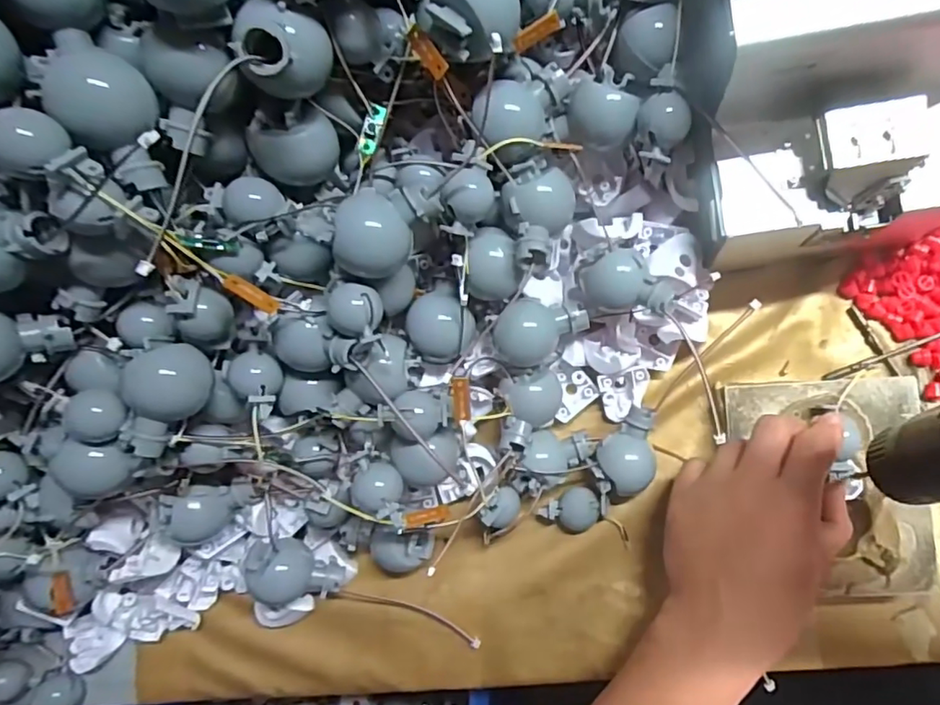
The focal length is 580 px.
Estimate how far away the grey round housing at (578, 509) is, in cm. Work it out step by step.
Opposite edges: (578, 485), (578, 534)
True size ~ 2.9 cm
Size in the image = 534 - 485 = 49 px
Depth = focal length * true size / size in the image = 580 * 2.9 / 49 = 34.3 cm
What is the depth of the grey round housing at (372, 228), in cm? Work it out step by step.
Opposite edges: (372, 188), (372, 279)
True size ~ 4.2 cm
Size in the image = 279 - 188 = 91 px
Depth = focal length * true size / size in the image = 580 * 4.2 / 91 = 26.8 cm
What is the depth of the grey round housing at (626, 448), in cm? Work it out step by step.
Opposite edges: (632, 408), (637, 495)
True size ~ 5.1 cm
Size in the image = sqrt((637 - 632)**2 + (495 - 408)**2) = 87 px
Depth = focal length * true size / size in the image = 580 * 5.1 / 87 = 34.0 cm
